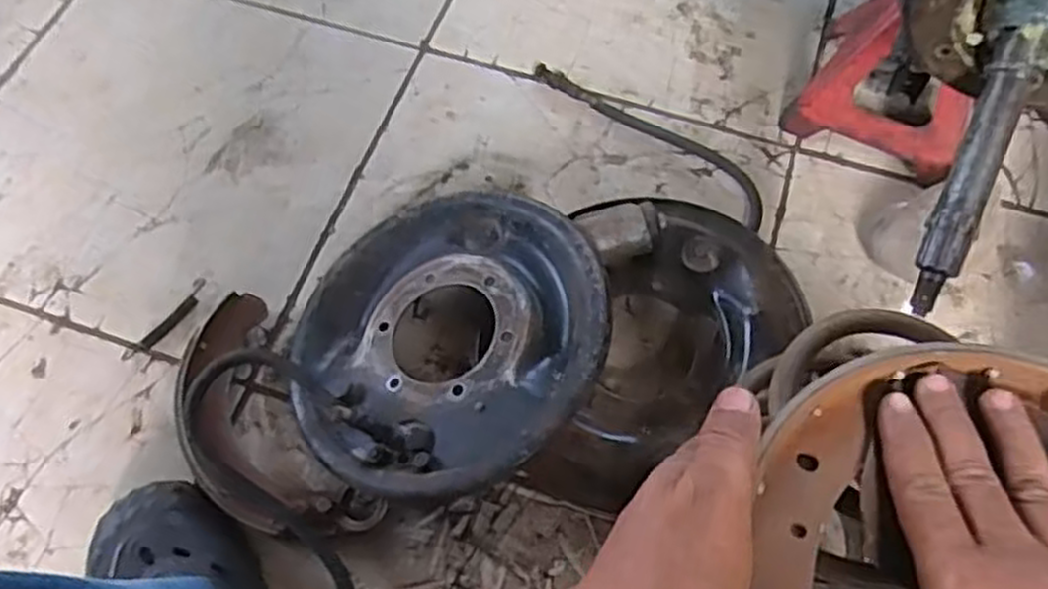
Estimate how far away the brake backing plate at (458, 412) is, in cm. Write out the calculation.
Edge pixels: (291, 344), (608, 344)
Real size ~ 26.5 cm
Size in pixels = 608 - 291 = 317 px
Focal length ~ 790 px
Distance = focal length * real size / size in pixels = 790 * 26.5 / 317 = 66.0 cm
